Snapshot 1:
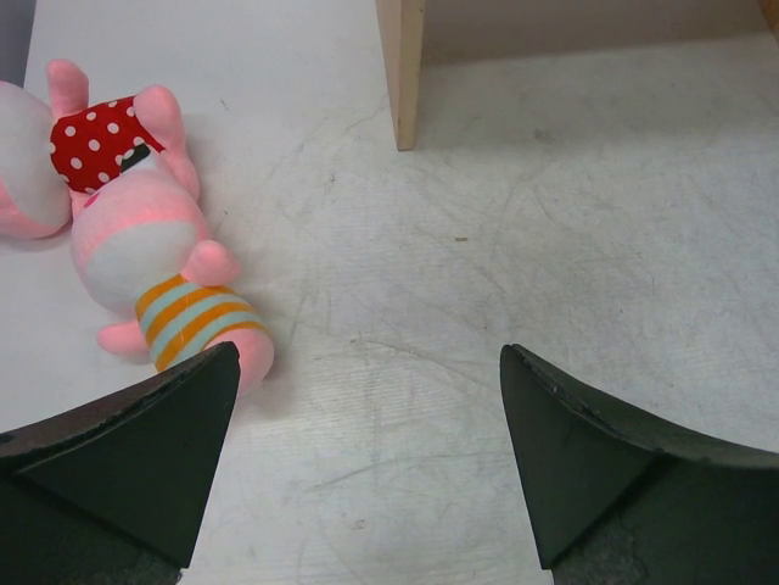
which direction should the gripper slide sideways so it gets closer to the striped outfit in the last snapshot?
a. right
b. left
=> b. left
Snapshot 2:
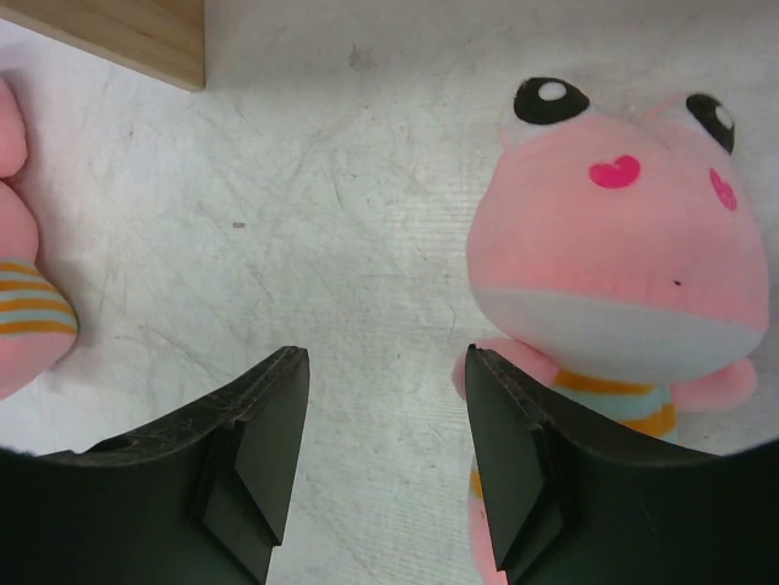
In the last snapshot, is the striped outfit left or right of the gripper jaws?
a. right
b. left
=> b. left
